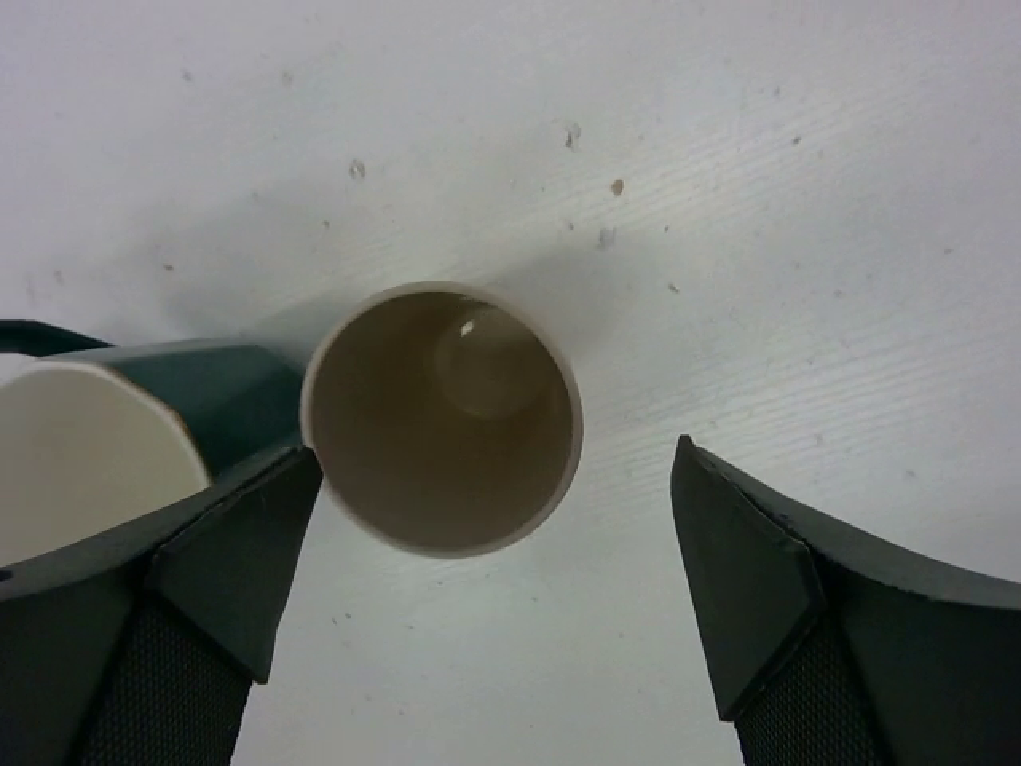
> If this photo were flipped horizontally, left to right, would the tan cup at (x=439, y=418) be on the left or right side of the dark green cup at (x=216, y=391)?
Left.
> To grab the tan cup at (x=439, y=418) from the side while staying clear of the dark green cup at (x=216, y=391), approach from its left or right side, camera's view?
Right.
